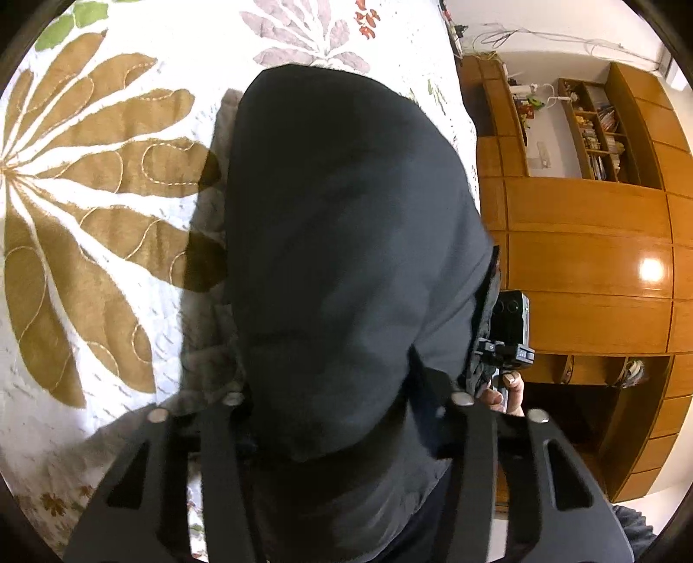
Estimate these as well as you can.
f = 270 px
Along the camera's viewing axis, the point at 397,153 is 82 millimeters out.
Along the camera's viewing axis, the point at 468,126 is 593 millimeters out.
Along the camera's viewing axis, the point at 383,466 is 84 millimeters out.
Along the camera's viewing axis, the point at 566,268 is 1286 millimeters out.
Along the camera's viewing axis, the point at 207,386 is 110 millimeters out.
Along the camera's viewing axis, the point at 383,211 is 82 millimeters out.
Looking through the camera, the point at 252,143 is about 94 millimeters away.
